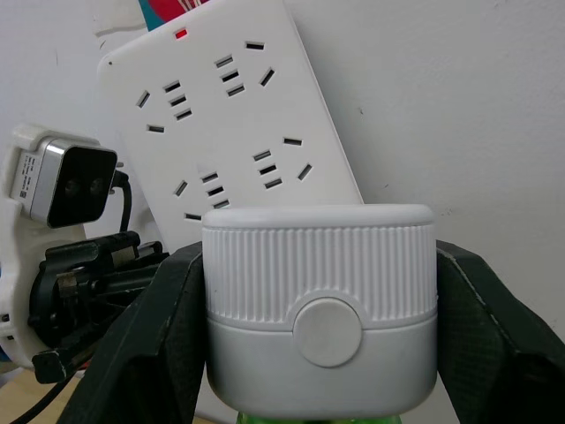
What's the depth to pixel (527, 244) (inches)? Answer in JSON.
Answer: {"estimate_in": 7.4}
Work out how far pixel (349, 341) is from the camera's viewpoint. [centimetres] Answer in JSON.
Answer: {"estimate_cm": 7.0}
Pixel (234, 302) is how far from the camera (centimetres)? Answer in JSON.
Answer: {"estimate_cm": 7.4}
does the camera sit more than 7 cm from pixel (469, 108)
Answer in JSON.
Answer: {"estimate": true}
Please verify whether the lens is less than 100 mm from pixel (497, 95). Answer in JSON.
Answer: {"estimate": false}
